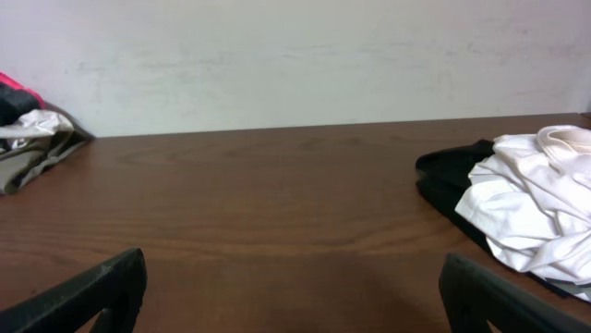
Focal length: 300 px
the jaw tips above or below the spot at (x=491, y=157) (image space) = below
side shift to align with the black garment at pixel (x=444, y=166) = right 19 centimetres
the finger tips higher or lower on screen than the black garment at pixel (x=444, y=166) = lower
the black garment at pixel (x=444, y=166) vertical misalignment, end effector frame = down 9 centimetres
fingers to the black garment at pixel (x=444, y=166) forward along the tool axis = 28 centimetres
